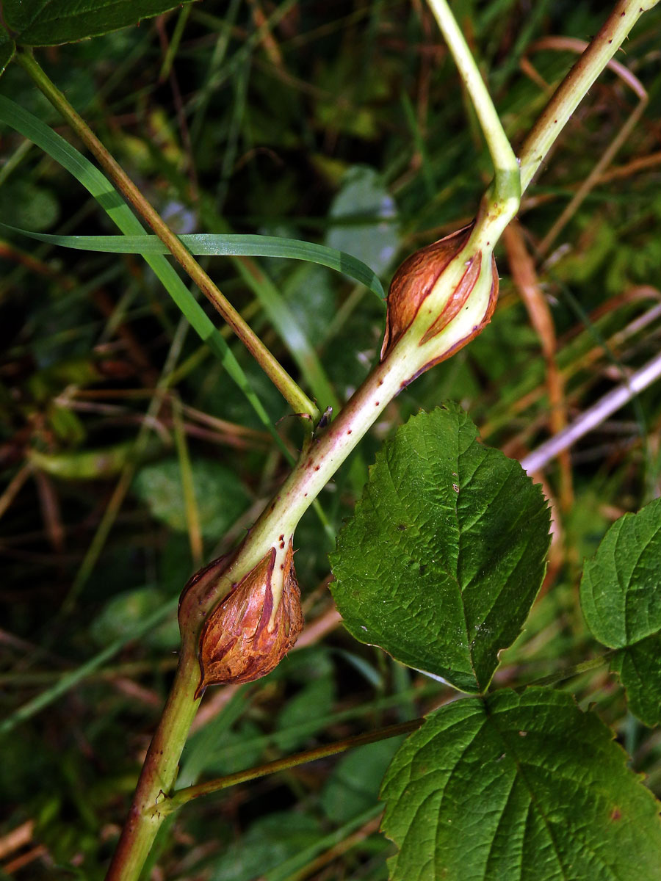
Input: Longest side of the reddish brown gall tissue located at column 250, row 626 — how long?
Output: 2.4 centimeters
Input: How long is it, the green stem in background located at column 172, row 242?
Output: 6.7 centimeters
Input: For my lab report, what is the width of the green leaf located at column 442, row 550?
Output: 3.1 centimeters
